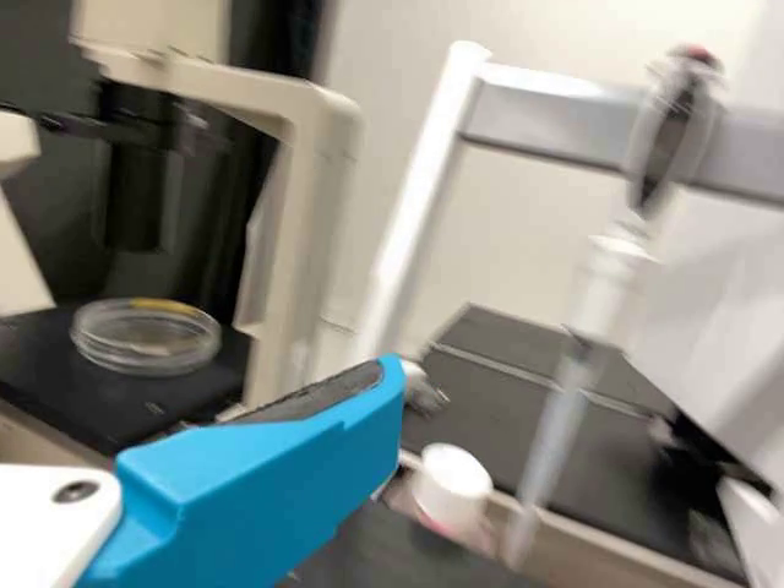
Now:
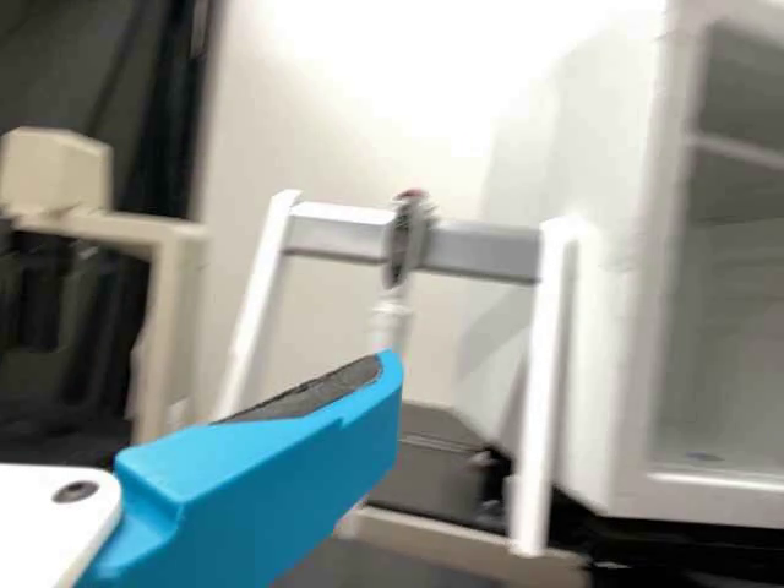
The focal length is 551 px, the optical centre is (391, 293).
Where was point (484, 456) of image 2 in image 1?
[666, 430]
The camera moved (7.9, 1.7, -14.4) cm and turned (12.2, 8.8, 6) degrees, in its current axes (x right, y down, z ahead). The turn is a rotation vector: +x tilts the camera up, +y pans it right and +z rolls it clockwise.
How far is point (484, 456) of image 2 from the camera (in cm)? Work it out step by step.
Same point in image 1: (666, 430)
Lens distortion: small
Without the rotation = (666, 430) rotated by (-12.2, -8.8, -6) degrees = (601, 523)
Shift in x = 601 - 484 = 117 px
Pixels from centre = 601 - 391 = 210 px
Depth = (focal length * move right - pixels from centre * move ahead) / shift = (551 * 7.9 - 210 * (-14.4)) / 117 = (4352.9 - (-3024)) / 117 = 7376.9 / 117 = 63.1 cm
